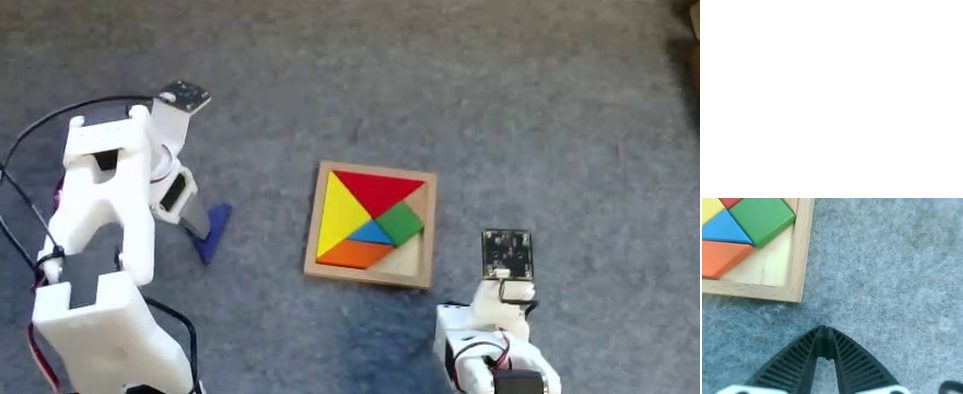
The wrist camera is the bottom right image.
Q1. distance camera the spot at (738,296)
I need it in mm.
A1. 136mm

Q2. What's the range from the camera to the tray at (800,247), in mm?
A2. 136mm

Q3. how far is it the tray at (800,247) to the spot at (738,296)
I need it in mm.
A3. 54mm

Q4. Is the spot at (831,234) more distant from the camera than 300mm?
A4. No

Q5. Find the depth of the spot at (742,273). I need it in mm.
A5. 144mm

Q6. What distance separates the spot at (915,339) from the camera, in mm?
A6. 131mm

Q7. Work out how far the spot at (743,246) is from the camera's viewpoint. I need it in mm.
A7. 137mm

